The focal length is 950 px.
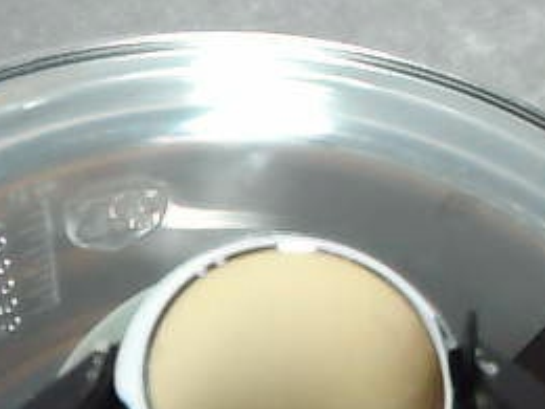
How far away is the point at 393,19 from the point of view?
452mm

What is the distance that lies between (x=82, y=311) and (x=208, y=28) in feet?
0.803

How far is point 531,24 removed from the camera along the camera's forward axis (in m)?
0.462

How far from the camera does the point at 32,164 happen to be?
22.0 cm

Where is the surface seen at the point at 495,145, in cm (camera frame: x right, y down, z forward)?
(5.5, -1.5, 23.3)

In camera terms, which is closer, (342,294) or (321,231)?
(342,294)

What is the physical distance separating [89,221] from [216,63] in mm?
51

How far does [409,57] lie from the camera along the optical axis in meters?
0.438

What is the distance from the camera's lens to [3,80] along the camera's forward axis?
22.3 cm

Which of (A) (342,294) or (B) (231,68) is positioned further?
(B) (231,68)

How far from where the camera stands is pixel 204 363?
119 mm

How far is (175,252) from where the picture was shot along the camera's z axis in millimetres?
220

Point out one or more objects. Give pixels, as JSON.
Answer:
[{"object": "domed glass lid", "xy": [235, 160]}]

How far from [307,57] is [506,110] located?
5.2 cm

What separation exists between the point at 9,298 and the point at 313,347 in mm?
109

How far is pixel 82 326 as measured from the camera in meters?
0.211

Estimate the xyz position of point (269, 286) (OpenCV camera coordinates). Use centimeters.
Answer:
(0.0, 1.1, 12.8)
